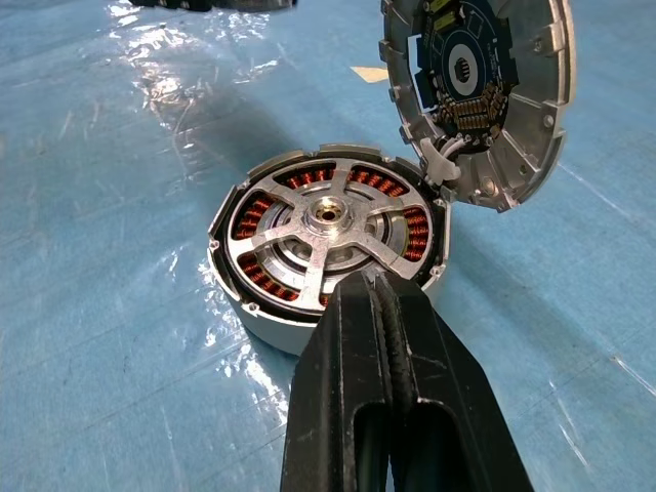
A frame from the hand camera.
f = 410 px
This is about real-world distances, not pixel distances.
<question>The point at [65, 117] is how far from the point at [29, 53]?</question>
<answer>About 13.4 cm.</answer>
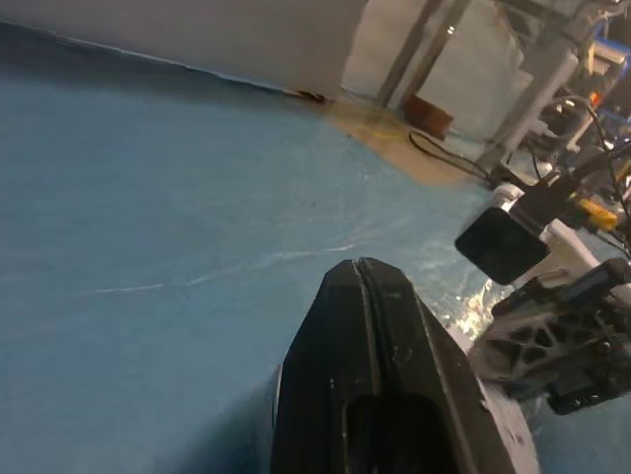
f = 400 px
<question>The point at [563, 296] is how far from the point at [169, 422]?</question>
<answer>About 17.8 cm.</answer>
